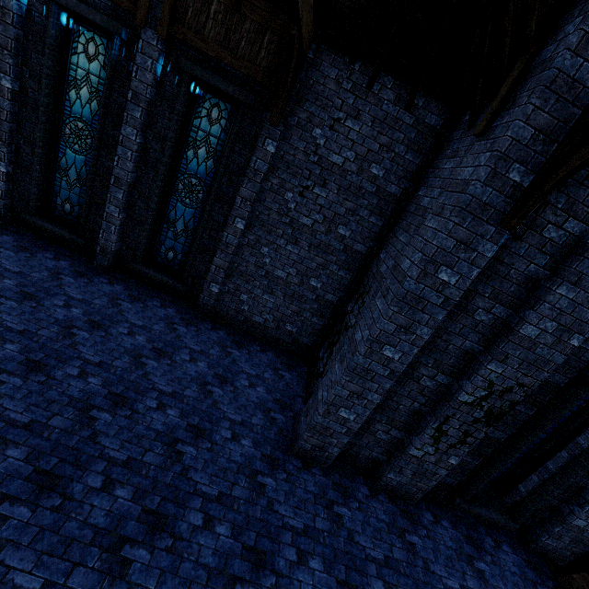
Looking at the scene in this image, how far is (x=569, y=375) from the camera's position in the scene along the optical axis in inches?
199

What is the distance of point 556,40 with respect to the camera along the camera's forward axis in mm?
3490

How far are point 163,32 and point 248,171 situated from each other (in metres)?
3.07

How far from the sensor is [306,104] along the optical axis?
642cm

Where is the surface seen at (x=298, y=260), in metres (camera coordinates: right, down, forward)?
(0.11, -0.88, 7.76)

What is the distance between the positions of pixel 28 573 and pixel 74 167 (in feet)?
27.3

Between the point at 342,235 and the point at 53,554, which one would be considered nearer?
the point at 53,554

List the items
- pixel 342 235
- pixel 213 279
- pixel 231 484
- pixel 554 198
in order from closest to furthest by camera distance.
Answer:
pixel 554 198, pixel 231 484, pixel 342 235, pixel 213 279

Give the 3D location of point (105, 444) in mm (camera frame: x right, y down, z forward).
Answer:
(-2902, 2309, 4520)

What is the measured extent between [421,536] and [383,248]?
19.3 feet

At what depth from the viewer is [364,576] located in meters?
4.56

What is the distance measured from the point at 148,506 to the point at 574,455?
755 cm

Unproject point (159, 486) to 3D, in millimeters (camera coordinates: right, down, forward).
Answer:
(-1999, 2845, 4367)

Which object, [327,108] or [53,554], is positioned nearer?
[53,554]

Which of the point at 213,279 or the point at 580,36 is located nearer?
the point at 580,36

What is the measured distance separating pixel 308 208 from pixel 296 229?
0.60 meters

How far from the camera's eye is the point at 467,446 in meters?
5.45

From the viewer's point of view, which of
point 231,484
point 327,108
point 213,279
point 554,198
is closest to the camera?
point 554,198

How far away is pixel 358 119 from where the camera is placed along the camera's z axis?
6.45m

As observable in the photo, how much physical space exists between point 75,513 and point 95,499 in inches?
9.1

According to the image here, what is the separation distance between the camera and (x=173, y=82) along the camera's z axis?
21.7ft

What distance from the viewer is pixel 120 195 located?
740cm

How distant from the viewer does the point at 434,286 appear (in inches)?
171
